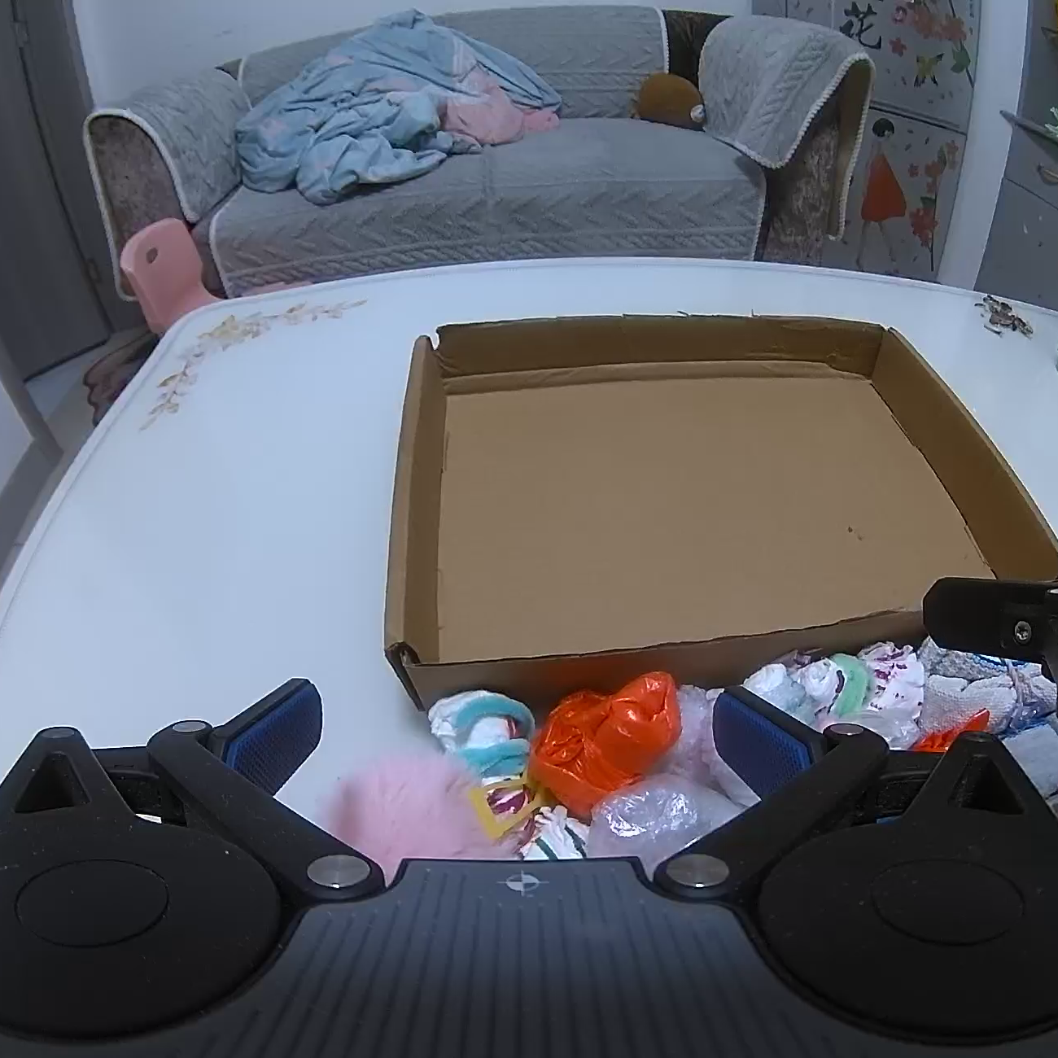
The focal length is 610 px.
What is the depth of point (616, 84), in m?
1.25
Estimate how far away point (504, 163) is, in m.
1.05
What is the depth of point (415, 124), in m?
1.00
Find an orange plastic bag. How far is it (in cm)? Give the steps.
Pixel: (597, 744)
Endpoints: (551, 791), (665, 673)
Size in pixels = sqrt((665 - 551)^2 + (791 - 673)^2) = 164 px
True size ≈ 5.5 cm
Depth = focal length * true size / size in pixels = 610 * 5.5 / 164 = 20.5 cm
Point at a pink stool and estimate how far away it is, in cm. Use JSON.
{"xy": [159, 259], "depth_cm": 88.1}
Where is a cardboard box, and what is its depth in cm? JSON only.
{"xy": [620, 497], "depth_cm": 31.6}
